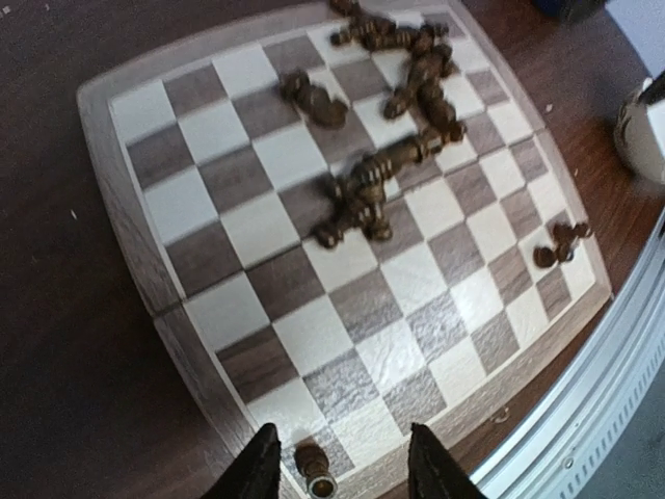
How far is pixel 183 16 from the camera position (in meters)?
0.19

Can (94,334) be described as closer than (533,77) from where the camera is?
Yes

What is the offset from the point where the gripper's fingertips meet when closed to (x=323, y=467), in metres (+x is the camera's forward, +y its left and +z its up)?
(0.051, 0.010, -0.044)

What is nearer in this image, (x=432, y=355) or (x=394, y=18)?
(x=432, y=355)

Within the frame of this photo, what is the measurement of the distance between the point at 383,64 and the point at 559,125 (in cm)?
18.7

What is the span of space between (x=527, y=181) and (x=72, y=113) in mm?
306

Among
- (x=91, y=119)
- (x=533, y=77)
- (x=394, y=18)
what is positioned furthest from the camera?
(x=533, y=77)

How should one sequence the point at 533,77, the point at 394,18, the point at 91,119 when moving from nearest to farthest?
1. the point at 91,119
2. the point at 394,18
3. the point at 533,77

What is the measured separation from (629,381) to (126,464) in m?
0.42

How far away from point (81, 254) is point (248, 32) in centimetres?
16.4

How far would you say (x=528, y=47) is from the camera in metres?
0.27

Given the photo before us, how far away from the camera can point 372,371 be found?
172mm

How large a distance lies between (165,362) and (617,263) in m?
0.38

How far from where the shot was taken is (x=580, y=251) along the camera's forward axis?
0.718 feet

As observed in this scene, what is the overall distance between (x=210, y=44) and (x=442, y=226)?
173mm

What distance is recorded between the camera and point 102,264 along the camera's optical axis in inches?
6.53

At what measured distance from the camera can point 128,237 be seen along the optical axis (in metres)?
0.15

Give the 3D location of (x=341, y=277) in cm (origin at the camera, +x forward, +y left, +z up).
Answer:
(17.3, 0.0, -0.9)

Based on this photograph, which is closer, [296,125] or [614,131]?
[296,125]

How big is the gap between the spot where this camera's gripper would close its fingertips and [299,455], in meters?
0.08

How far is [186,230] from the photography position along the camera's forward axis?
15.7 cm

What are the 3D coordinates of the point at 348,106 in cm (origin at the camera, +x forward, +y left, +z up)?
(18.5, -0.4, 8.6)

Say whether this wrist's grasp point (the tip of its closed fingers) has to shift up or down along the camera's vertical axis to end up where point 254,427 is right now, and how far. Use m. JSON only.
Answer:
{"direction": "down", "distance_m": 0.029}

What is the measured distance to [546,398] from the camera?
0.744 feet

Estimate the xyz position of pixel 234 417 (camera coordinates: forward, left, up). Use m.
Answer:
(0.152, 0.052, -0.076)

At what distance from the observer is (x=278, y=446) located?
93mm

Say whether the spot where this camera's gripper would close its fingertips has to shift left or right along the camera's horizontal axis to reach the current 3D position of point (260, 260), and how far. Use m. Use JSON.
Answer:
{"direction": "left", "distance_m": 0.040}
